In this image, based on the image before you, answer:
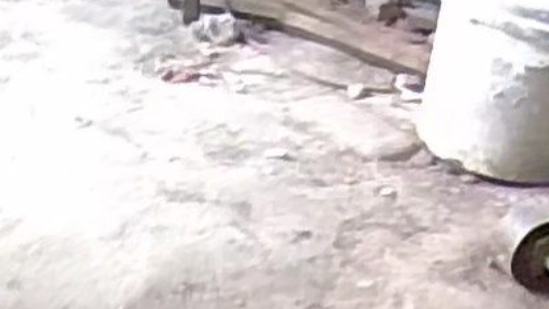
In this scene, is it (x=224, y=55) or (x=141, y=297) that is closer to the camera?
(x=141, y=297)

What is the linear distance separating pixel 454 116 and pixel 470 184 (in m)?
0.100

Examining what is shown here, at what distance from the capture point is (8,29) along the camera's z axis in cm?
158.2

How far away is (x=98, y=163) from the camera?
1.278m

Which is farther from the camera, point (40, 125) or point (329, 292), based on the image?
point (40, 125)

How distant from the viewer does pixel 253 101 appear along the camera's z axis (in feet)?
4.869

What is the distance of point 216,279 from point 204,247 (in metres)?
0.073

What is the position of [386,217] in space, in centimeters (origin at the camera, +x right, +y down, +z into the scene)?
(13.9, 7.9, 122.3)

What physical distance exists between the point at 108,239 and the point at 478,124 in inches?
19.54

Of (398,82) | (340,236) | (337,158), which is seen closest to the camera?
(340,236)

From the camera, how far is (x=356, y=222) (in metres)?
1.194

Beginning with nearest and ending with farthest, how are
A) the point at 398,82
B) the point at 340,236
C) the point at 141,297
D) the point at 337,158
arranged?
the point at 141,297 → the point at 340,236 → the point at 337,158 → the point at 398,82

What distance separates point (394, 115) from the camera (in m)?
1.459

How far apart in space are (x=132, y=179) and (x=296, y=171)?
8.64 inches

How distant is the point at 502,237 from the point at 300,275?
9.06 inches

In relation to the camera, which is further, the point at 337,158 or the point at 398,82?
the point at 398,82

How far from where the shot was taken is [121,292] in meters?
1.028

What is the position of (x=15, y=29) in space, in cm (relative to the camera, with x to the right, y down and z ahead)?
(-42.1, -20.3, 158.3)

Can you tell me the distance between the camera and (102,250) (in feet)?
3.717

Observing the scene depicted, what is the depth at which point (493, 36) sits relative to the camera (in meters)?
1.240

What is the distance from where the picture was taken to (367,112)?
4.816 ft

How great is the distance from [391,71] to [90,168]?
0.555m

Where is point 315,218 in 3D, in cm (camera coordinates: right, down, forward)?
(4.9, 7.8, 118.9)
